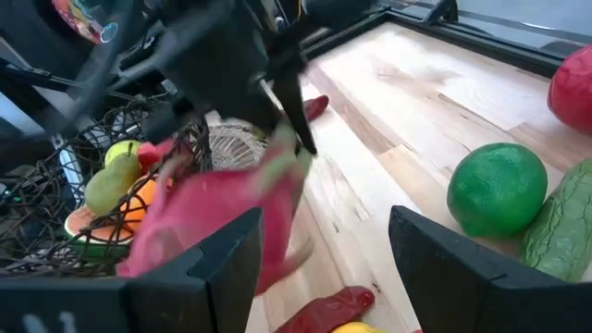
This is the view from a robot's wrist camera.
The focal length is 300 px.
what is the distance from camera to the surface at (x=462, y=179) minus the distance to the surface at (x=440, y=259)
No need to be exact. Tell me briefly.
In this image, the surface at (x=462, y=179) is behind the surface at (x=440, y=259) by roughly 0.17 m.
Checking: how far is the surface at (x=463, y=263) from my camera right now? No need to be exact. Tell me briefly.
The z-distance from the camera to the surface at (x=463, y=263) is 0.07 m.
Range to the surface at (x=367, y=286)? No need to be exact. Tell me briefly.
The z-distance from the camera to the surface at (x=367, y=286) is 0.26 m.
Does the camera see the surface at (x=553, y=58) from a shorter distance than the surface at (x=60, y=217)? (yes/no)
Yes
Is the surface at (x=464, y=47) less than 1 m from the camera? (yes/no)
Yes
distance the surface at (x=463, y=263) and the surface at (x=367, y=286)
No need to be exact. Tell me briefly.
The distance of the surface at (x=463, y=263) from the surface at (x=367, y=286) is about 0.22 m.
